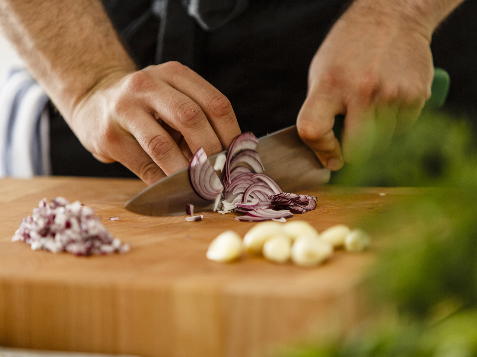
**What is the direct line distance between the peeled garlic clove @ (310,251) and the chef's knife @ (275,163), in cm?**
22.4cm

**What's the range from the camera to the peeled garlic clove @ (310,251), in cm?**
45.2cm

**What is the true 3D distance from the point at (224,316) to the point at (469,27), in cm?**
55.5cm

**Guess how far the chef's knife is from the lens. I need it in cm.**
66.6cm

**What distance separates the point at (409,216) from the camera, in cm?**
38.1cm

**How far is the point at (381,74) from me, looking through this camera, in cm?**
68.4cm

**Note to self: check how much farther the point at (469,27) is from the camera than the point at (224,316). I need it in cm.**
39.7cm

